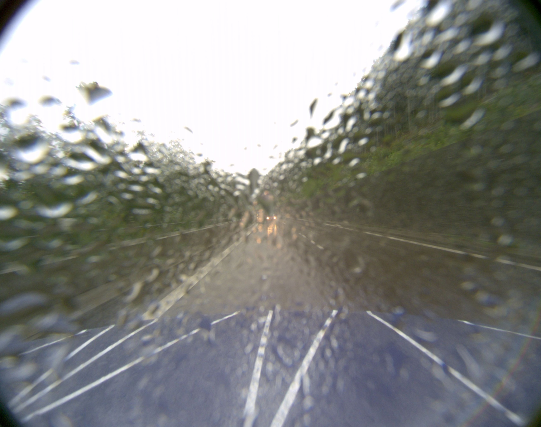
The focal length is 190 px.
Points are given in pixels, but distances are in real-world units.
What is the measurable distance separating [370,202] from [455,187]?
7.19 metres

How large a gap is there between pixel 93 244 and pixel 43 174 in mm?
16364

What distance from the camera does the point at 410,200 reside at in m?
11.2

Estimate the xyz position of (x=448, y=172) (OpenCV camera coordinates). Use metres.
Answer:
(8.58, -2.12, 9.23)

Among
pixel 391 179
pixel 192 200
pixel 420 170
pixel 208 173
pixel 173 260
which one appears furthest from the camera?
pixel 208 173

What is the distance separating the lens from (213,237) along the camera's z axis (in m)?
11.4

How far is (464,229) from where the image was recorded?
7.63 meters

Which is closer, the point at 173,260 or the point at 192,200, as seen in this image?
the point at 173,260

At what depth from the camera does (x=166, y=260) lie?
20.9 feet

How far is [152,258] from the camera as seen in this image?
5590mm

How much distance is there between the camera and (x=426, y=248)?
7.91 metres

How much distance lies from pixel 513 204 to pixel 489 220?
81cm

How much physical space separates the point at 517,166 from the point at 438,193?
3044mm

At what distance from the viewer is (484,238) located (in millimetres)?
6854

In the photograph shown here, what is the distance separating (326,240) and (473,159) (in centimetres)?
728

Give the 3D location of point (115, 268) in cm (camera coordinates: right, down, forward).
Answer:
(-349, 117, 425)

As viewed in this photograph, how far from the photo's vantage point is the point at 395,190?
43.2 feet

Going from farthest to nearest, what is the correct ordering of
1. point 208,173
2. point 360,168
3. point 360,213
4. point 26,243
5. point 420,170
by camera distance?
point 208,173
point 360,168
point 360,213
point 420,170
point 26,243

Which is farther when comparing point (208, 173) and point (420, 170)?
point (208, 173)

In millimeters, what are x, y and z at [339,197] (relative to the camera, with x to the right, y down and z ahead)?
(8468, -2199, 23657)

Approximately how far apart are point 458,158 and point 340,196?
14.3 meters

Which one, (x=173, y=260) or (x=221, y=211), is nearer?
(x=173, y=260)

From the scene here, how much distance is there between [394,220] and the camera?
12163mm
